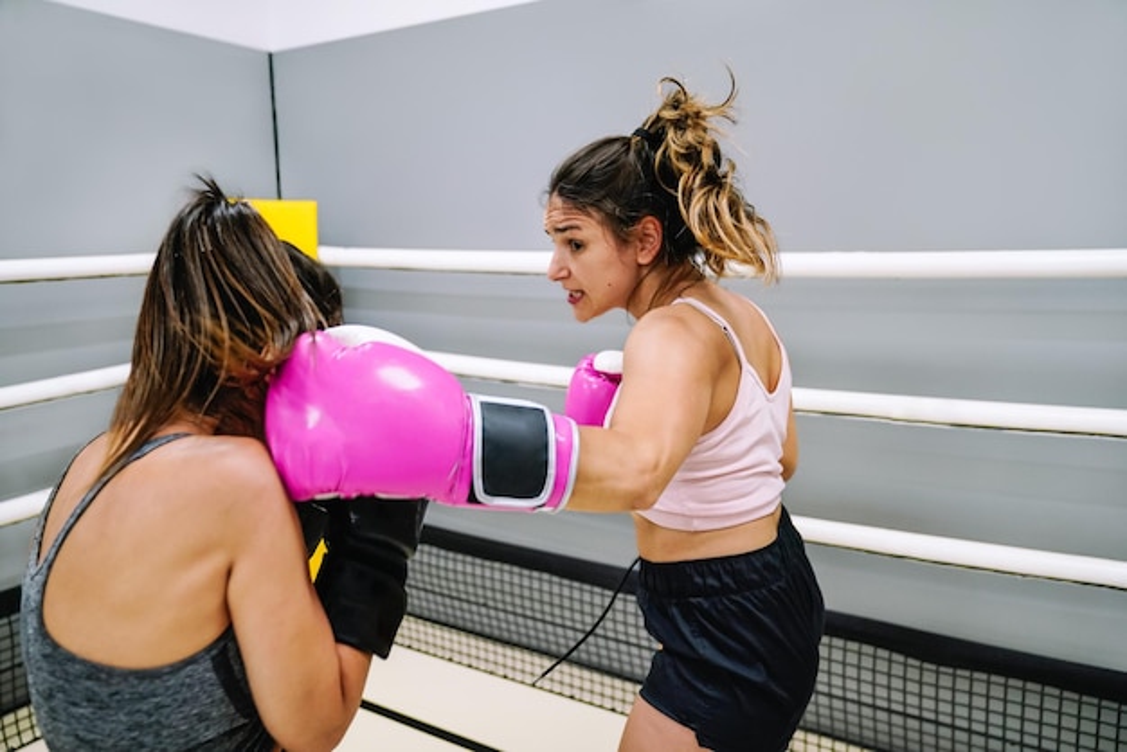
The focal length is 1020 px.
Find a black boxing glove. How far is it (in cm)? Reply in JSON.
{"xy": [368, 569], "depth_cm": 101.4}
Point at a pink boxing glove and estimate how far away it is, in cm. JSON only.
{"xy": [407, 430], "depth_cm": 93.4}
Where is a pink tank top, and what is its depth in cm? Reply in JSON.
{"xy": [731, 454], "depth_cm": 116.2}
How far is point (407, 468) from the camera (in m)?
0.940
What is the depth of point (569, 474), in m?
0.981
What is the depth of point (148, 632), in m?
0.907
